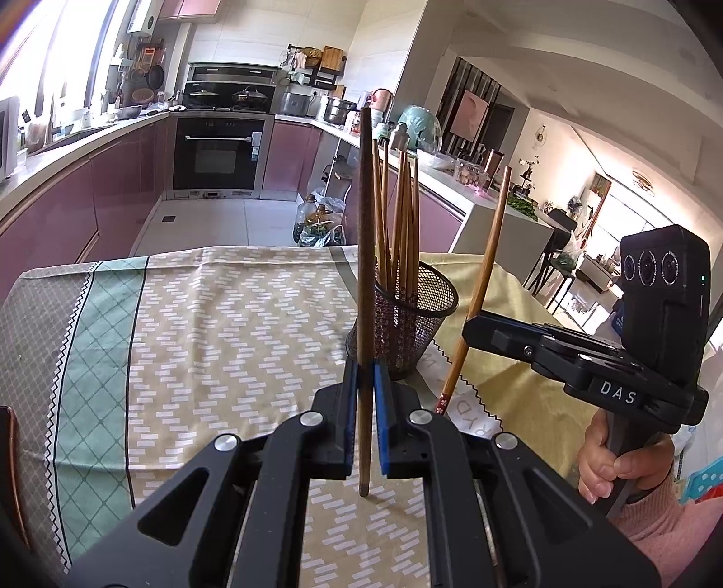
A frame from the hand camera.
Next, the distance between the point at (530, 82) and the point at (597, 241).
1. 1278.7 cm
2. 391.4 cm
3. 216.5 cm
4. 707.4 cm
2
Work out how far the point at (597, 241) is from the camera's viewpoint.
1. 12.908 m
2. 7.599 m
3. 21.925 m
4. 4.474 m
4
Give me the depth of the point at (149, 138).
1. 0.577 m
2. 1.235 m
2
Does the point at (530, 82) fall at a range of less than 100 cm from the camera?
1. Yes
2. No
2
